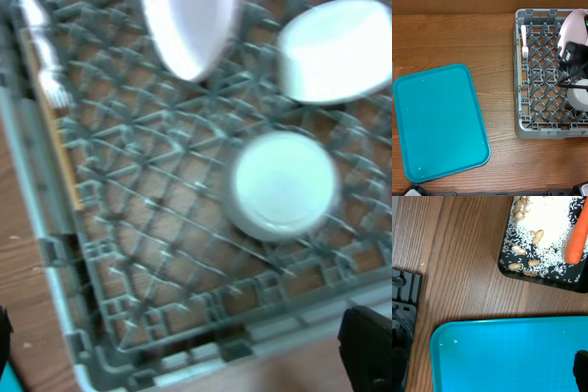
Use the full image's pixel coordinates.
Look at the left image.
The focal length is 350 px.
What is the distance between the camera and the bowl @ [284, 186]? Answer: 333 mm
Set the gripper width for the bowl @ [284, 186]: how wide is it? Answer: 107 mm
